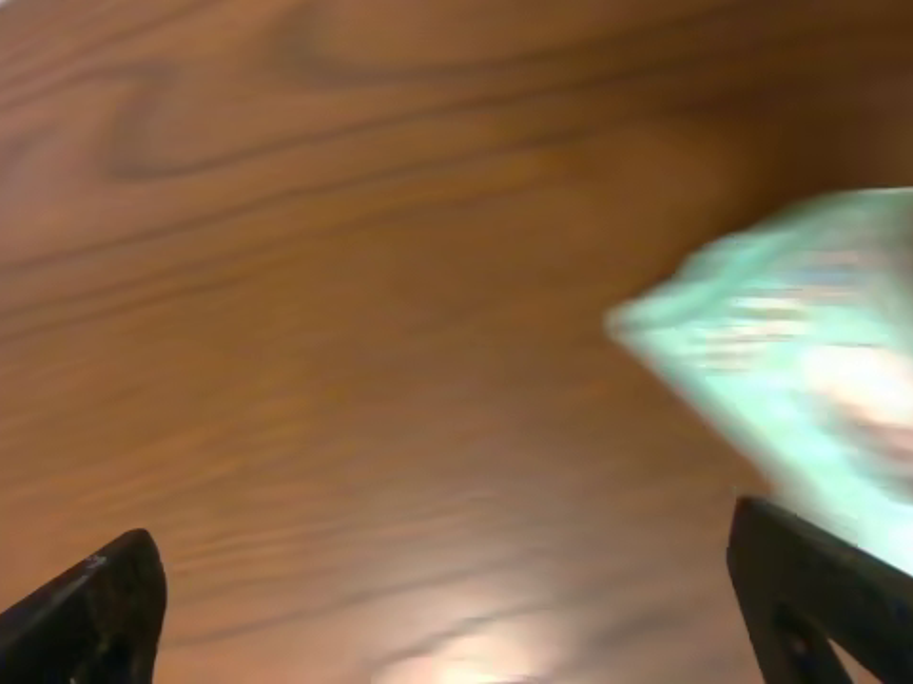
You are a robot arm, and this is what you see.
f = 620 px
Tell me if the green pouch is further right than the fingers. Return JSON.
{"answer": true}
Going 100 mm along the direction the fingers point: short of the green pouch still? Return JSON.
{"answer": false}
